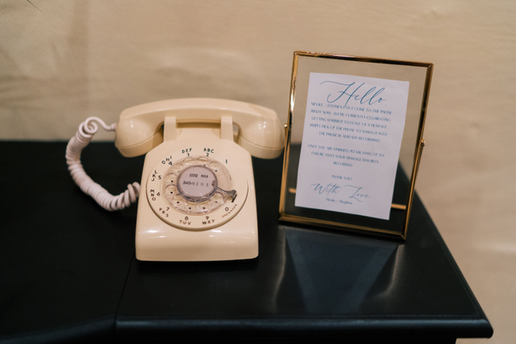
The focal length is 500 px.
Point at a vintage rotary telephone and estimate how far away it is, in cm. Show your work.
Position in the image: (188, 175)
Edge pixels: (66, 156), (254, 186)
Size in pixels = sqrt((254 - 66)**2 + (186 - 156)**2) = 190 px
True size ~ 24.2 cm
Depth = focal length * true size / size in pixels = 500 * 24.2 / 190 = 63.7 cm
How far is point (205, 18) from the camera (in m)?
0.797
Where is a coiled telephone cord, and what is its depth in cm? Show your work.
Position in the image: (85, 178)
Edge pixels: (77, 130), (116, 209)
Size in pixels = sqrt((116 - 77)**2 + (209 - 130)**2) = 88 px
True size ~ 12.6 cm
Depth = focal length * true size / size in pixels = 500 * 12.6 / 88 = 71.6 cm
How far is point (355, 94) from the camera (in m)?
0.614
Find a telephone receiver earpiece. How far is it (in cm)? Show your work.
Position in the image: (199, 110)
Edge pixels: (117, 124), (282, 125)
Size in pixels = sqrt((282 - 117)**2 + (125 - 124)**2) = 165 px
True size ~ 22.4 cm
Depth = focal length * true size / size in pixels = 500 * 22.4 / 165 = 67.9 cm
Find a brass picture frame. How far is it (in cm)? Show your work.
Position in the image: (405, 152)
Edge pixels: (347, 230), (367, 58)
Size in pixels = sqrt((367 - 347)**2 + (230 - 58)**2) = 173 px
True size ~ 22.0 cm
Depth = focal length * true size / size in pixels = 500 * 22.0 / 173 = 63.6 cm
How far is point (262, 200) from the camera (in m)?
0.738
